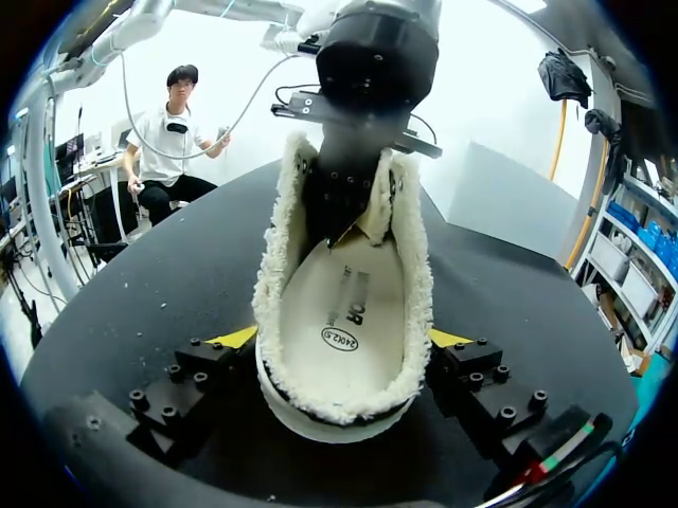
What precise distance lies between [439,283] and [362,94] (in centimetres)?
16.6

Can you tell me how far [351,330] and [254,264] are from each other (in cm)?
10.9

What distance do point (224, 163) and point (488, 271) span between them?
5.691 feet

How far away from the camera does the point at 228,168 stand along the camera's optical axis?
1439mm

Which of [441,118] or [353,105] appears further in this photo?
[441,118]

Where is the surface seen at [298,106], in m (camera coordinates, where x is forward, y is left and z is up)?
(0.136, 0.031, 0.106)

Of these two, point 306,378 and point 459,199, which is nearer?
point 306,378

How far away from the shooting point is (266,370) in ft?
0.220

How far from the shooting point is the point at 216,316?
121 mm

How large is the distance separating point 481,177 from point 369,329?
1.029ft

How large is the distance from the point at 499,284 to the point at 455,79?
1.279 meters

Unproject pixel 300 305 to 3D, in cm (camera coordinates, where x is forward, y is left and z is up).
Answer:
(10.4, 1.9, -2.5)

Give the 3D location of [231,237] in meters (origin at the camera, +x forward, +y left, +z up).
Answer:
(0.202, 0.108, 0.015)

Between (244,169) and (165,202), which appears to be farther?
(244,169)

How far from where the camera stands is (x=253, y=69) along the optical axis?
1.035 m

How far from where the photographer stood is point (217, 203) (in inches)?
10.75

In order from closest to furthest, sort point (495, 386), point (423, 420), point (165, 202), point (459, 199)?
point (495, 386) < point (423, 420) < point (459, 199) < point (165, 202)

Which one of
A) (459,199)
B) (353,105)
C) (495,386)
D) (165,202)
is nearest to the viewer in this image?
(495,386)

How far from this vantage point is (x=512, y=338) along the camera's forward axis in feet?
0.436

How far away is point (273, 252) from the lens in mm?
90

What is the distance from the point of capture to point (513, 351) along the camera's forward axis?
0.396 feet

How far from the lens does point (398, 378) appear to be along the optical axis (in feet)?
0.225

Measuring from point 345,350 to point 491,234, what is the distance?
1.171ft
